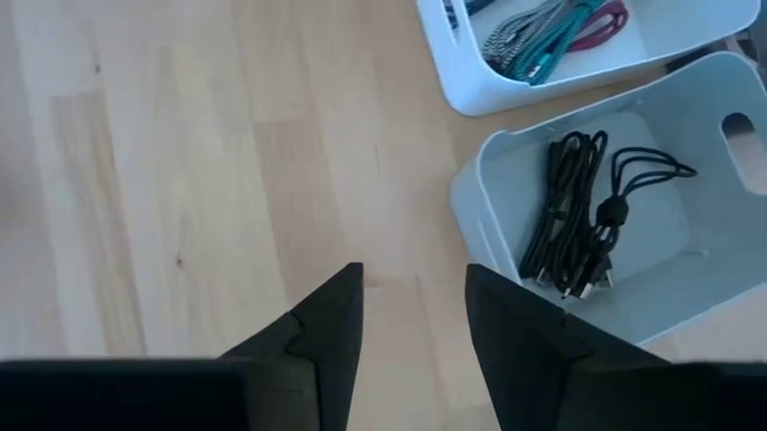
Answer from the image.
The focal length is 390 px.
TCP approach offset of the white bin at (672, 25) (centimeters): 23.5
the white bin at (672, 25) side relative to gripper (left/right): right
